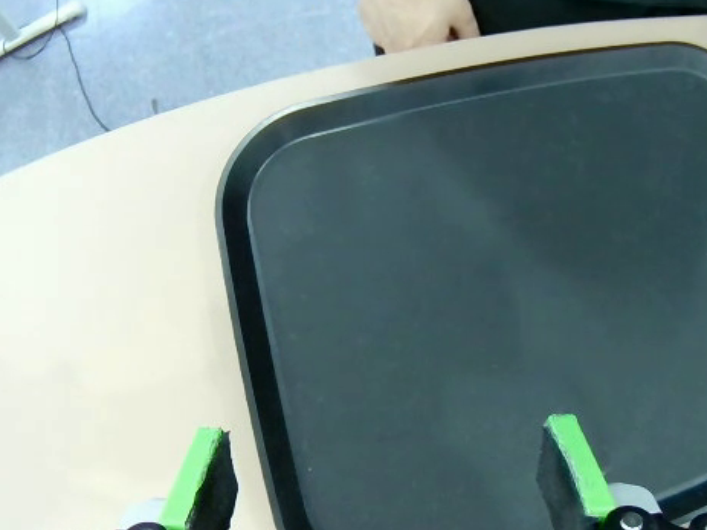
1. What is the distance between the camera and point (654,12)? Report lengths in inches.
13.9
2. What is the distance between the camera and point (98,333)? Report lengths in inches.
11.2
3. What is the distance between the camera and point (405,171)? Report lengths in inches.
11.4
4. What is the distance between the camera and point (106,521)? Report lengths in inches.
10.1
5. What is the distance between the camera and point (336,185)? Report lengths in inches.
11.5
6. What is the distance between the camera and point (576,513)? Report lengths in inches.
4.1
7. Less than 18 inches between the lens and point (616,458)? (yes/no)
yes
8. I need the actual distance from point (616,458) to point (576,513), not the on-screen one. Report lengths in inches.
6.6
